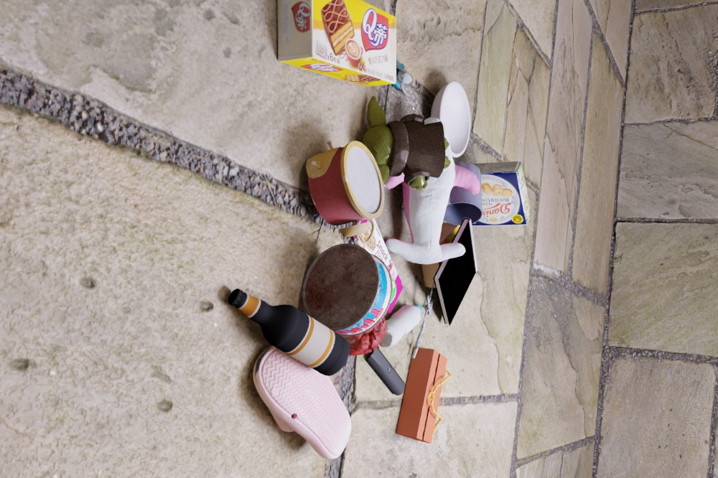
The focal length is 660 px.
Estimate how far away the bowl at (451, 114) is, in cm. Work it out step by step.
Opposite edges: (438, 91), (466, 147)
Physical size parallel to the image plane: about 12.7 cm
Size in the image = sqrt((466 - 438)^2 + (147 - 91)^2) = 63 px
Distance = focal length * physical size / size in the image = 660 * 12.7 / 63 = 133.0 cm
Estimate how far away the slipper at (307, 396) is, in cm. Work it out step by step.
Opposite edges: (253, 368), (351, 433)
Physical size parallel to the image plane: about 16.9 cm
Size in the image = sqrt((351 - 253)^2 + (433 - 368)^2) = 118 px
Distance = focal length * physical size / size in the image = 660 * 16.9 / 118 = 94.5 cm
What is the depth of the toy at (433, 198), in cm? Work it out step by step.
Opposite edges: (449, 147), (411, 262)
Physical size parallel to the image plane: about 22.6 cm
Size in the image = sqrt((449 - 411)^2 + (262 - 147)^2) = 121 px
Distance = focal length * physical size / size in the image = 660 * 22.6 / 121 = 123.3 cm
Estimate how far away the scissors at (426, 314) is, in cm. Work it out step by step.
Opposite edges: (432, 287), (413, 359)
Physical size parallel to the image plane: about 14.4 cm
Size in the image = sqrt((432 - 413)^2 + (359 - 287)^2) = 74 px
Distance = focal length * physical size / size in the image = 660 * 14.4 / 74 = 128.4 cm
